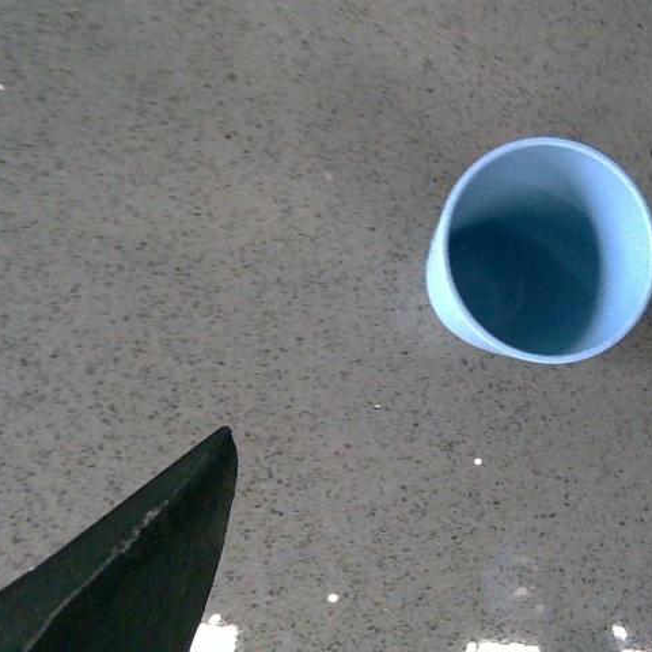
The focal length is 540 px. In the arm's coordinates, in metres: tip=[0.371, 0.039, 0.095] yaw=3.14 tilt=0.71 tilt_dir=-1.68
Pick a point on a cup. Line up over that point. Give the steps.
Cup: at (541, 265)
Going straight down, the gripper lands at: (387, 438)
Gap right in the picture ≈ 0.074 m
Gap up in the picture ≈ 0.087 m
Picture right, in the arm's axes = (cos(yaw), sin(yaw)) = (cos(3.14), sin(3.14)) = (-1.000, 0.002)
Picture up, in the arm's axes = (-sin(yaw), cos(yaw)) = (-0.002, -1.000)
Move = gap right * picture right + gap up * picture up = 0.074 * (-1.000, 0.002) + 0.087 * (-0.002, -1.000) = (-0.074, -0.087) m
Target = tip + move = (0.371, 0.039) + (-0.074, -0.087) = (0.297, -0.048) m
Length of the move = sqrt((-0.074)^2 + (-0.087)^2) = 0.114 m
Already lined up (within 0.02 m)? 0.114 >= 0.02, so no
